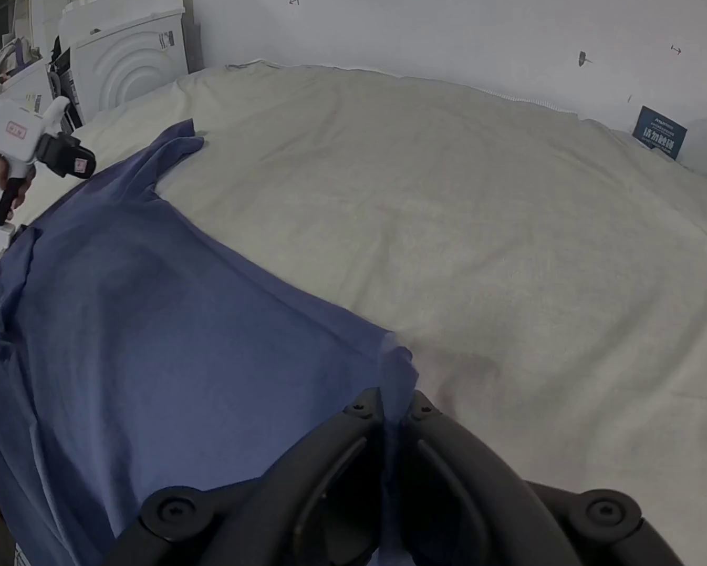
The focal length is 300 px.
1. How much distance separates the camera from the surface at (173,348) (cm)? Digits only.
17.5
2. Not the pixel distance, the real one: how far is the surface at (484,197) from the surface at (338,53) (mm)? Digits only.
911
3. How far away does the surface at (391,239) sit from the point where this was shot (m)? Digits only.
0.231
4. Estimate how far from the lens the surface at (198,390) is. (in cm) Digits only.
15.9
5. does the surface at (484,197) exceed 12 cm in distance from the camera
Yes
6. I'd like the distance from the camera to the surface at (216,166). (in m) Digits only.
0.329
